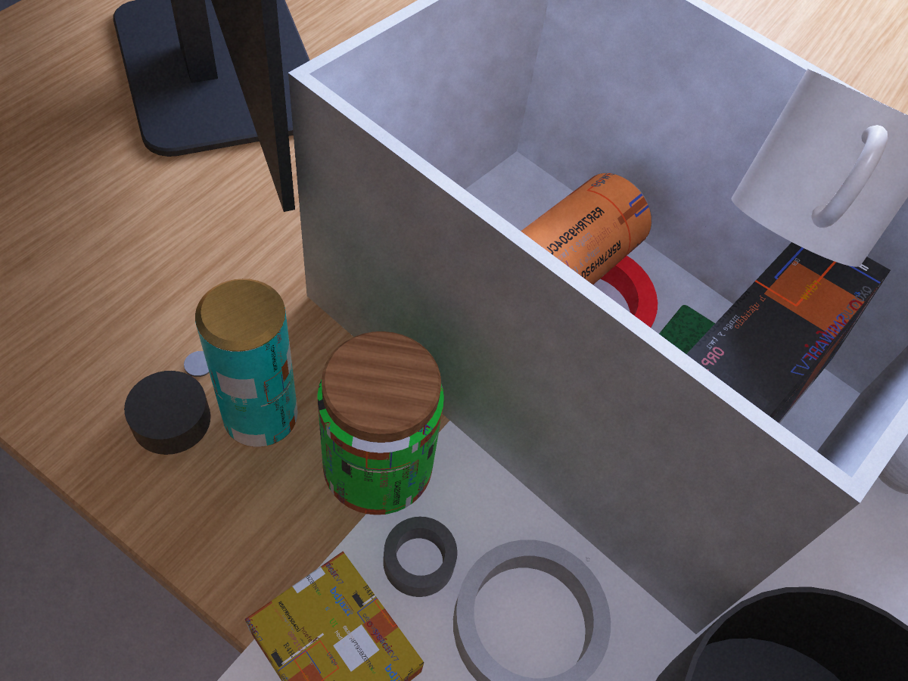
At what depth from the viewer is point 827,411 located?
0.661 meters

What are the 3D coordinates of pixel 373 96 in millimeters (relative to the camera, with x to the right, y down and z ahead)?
(-53, -162, 562)

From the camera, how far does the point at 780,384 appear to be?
49.9cm

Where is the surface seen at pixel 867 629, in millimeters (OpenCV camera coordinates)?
(242, 170, 496)

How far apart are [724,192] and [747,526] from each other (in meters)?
0.299

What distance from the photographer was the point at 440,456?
612 millimetres

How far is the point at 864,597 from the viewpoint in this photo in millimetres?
583

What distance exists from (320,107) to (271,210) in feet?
0.805

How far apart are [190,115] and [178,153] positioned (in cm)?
4.4

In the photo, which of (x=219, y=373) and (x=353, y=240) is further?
(x=353, y=240)

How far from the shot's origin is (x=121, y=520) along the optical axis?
0.564 metres

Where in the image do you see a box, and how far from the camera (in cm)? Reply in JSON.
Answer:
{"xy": [333, 630], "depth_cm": 51.0}

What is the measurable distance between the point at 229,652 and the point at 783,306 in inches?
42.38

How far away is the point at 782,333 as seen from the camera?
1.706 feet

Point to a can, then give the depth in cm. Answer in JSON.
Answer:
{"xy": [249, 360], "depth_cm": 50.5}

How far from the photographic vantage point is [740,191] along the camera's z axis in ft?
1.723

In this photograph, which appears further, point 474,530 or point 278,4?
point 278,4

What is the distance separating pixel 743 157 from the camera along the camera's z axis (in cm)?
61.8

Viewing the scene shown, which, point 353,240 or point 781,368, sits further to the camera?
point 353,240
